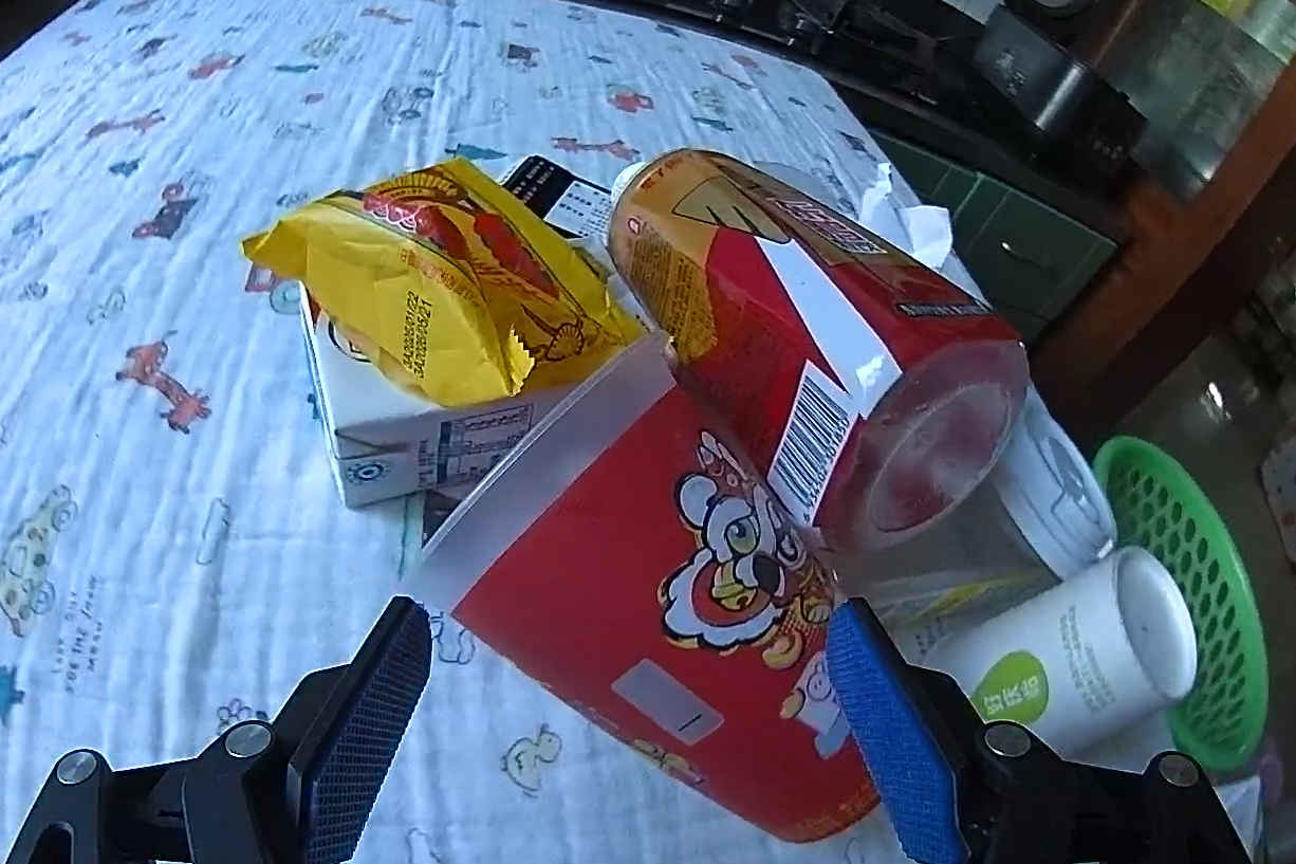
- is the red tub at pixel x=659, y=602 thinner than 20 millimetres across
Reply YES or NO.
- NO
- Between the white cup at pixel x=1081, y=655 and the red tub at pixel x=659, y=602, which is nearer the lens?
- The red tub
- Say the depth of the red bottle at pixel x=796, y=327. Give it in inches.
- Around 5.6 inches
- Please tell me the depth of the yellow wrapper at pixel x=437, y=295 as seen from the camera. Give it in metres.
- Around 0.138 metres
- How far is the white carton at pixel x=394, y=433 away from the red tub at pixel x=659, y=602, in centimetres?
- Around 8.6 centimetres
